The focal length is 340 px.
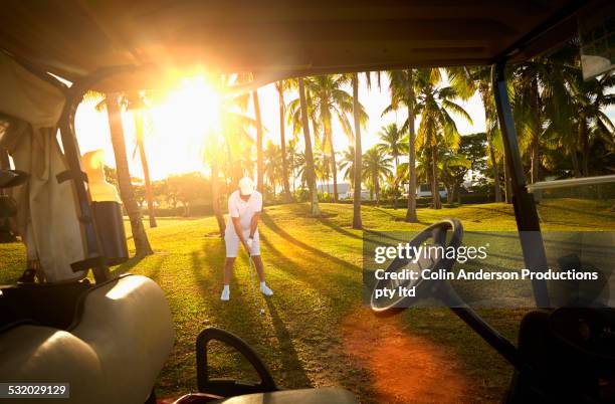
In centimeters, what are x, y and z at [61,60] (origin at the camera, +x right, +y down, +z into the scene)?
(-147, -84, 201)

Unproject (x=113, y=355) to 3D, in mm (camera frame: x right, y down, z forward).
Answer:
(-730, 576, 1262)

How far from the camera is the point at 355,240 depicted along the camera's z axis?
43.3 ft

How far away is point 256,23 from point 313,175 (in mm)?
16528

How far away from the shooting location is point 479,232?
1320 centimetres

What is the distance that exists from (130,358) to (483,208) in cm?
2393

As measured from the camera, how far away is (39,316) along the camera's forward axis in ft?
6.20

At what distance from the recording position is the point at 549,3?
5.90ft

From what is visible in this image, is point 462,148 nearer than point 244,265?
No

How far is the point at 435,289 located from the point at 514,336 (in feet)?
10.6

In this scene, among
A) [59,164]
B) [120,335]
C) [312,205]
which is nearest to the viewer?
[120,335]

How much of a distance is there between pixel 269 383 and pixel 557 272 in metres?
1.66

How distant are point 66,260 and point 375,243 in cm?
1178

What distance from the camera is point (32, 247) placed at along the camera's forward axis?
217cm

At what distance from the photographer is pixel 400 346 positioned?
3.91m

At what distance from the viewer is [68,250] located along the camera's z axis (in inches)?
82.1

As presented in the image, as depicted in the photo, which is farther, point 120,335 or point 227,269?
point 227,269

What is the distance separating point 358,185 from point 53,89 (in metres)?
15.1

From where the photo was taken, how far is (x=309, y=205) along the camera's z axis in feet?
80.7

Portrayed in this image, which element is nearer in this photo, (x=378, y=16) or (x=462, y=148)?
(x=378, y=16)

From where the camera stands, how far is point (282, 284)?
6.98m

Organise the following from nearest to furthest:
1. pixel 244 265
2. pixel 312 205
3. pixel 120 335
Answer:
pixel 120 335 → pixel 244 265 → pixel 312 205

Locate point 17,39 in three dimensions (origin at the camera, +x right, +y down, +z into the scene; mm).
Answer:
(-1531, -857, 1773)
